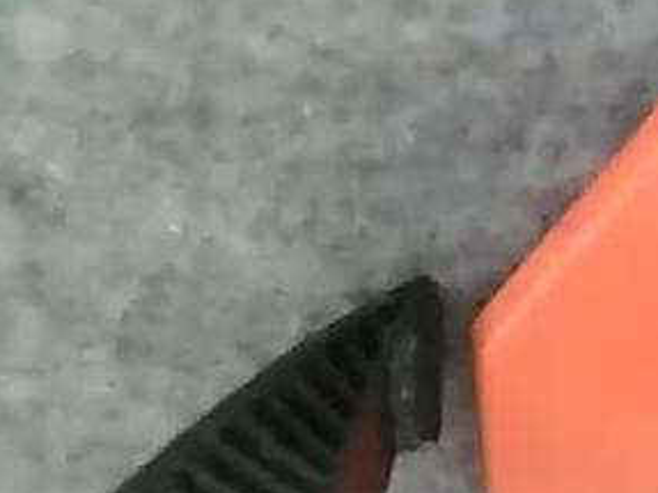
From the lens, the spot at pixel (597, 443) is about 0.13 m away.
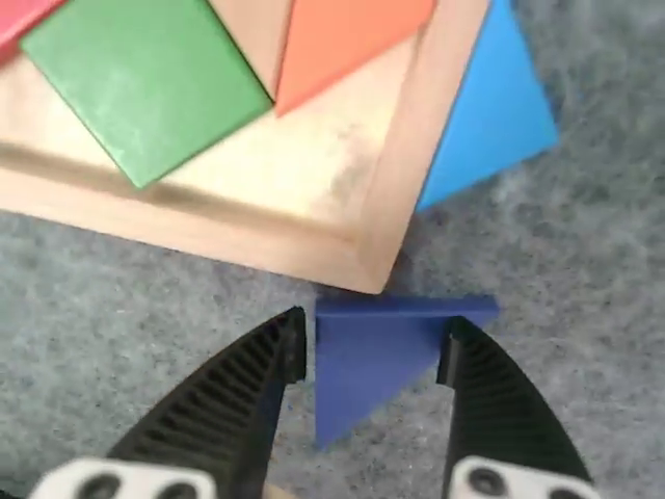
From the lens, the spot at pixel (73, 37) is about 0.09 m away.
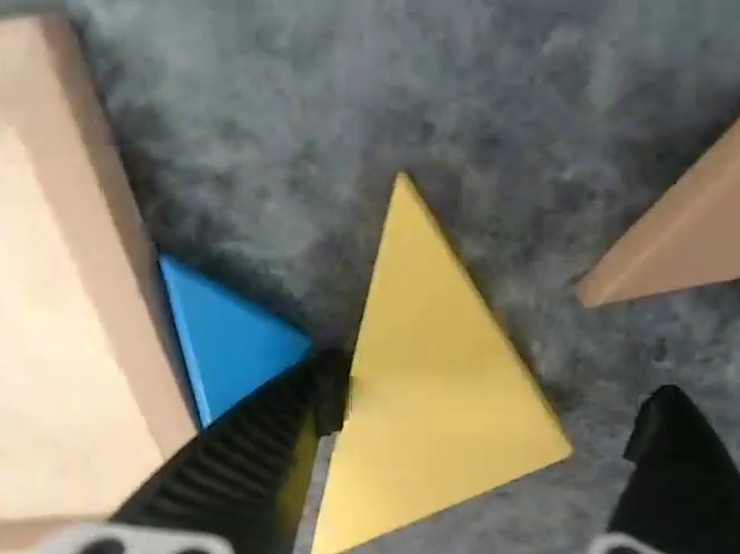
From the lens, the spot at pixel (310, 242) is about 0.11 m away.
